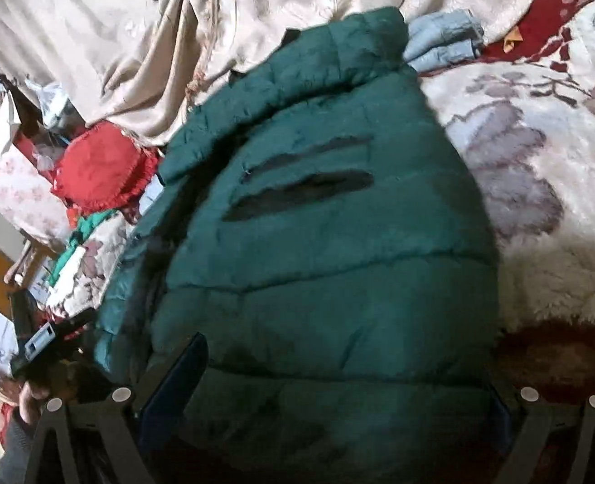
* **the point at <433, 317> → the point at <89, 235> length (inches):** 34.9
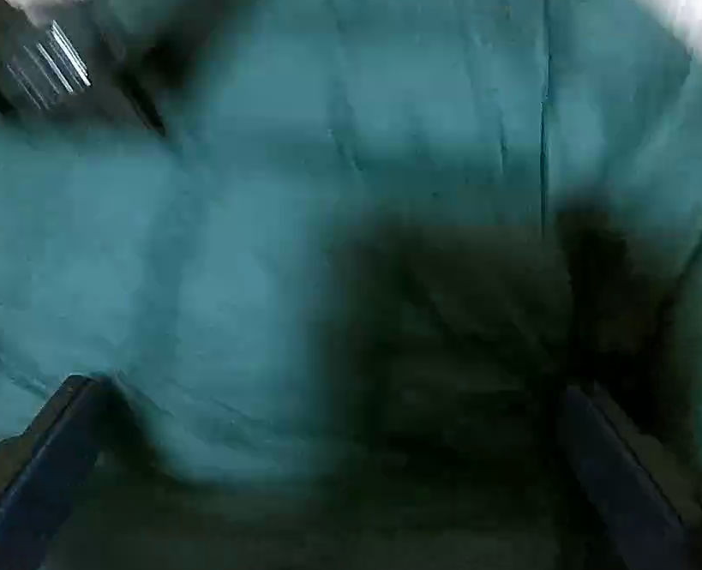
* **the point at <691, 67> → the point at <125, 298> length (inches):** 6.7
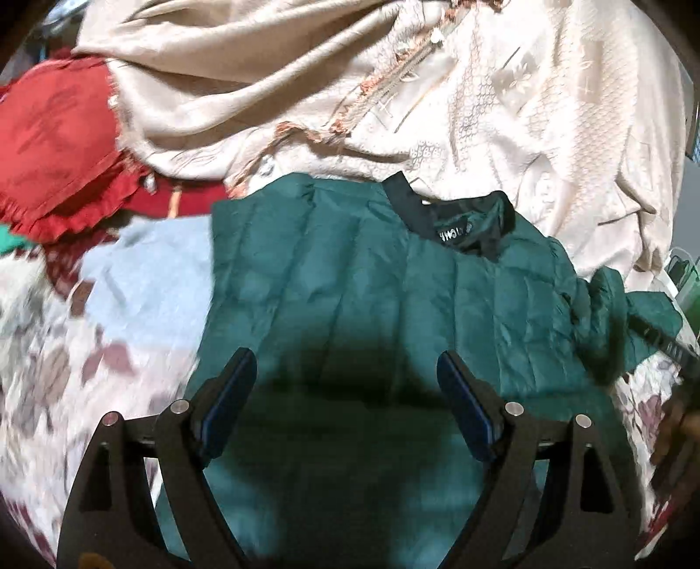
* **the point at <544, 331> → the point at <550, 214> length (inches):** 8.2
